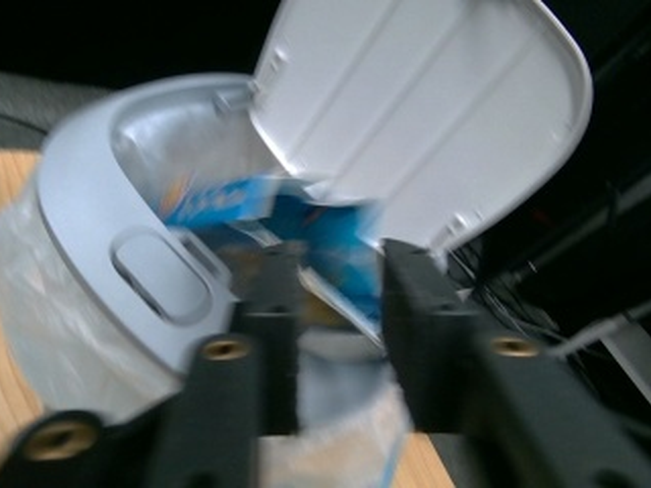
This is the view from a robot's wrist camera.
does pixel (11, 303) sit further than 30 centimetres away from the lens Answer: No
Which object, pixel (542, 161) or pixel (37, 188), has more distance to the camera? Answer: Pixel (542, 161)
What's the camera's distance to pixel (413, 37) in cm? Answer: About 23.0 centimetres
Which is more close to camera, pixel (182, 240) or pixel (558, 269)? Answer: Pixel (182, 240)
